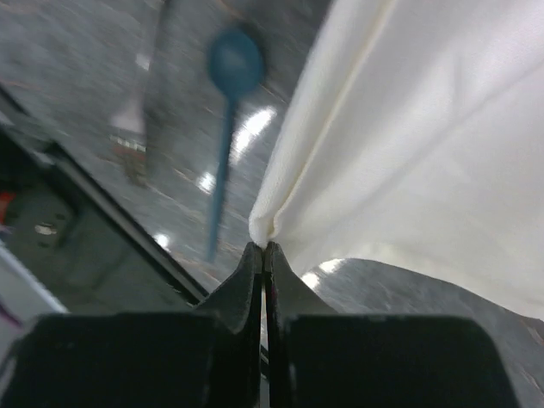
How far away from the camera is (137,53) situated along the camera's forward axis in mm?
258

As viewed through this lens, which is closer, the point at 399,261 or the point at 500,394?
the point at 500,394

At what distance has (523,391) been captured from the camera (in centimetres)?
24.1

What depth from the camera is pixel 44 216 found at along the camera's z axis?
1.031ft

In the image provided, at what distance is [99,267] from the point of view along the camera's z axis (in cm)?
31.8

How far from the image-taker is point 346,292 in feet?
0.851

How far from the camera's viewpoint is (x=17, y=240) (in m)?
0.334

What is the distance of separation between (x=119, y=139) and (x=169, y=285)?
134 mm

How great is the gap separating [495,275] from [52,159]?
36.9 cm

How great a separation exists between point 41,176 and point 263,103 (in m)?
0.224

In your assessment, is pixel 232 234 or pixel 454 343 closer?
pixel 454 343

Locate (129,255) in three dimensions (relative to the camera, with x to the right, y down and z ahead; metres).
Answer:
(-0.131, 0.047, 0.307)

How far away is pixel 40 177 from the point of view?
1.011ft

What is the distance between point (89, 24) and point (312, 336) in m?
0.316

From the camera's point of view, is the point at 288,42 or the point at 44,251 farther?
the point at 44,251

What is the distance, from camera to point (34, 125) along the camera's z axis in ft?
0.991

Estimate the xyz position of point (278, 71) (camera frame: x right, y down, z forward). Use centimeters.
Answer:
(0.5, -9.2, 23.3)
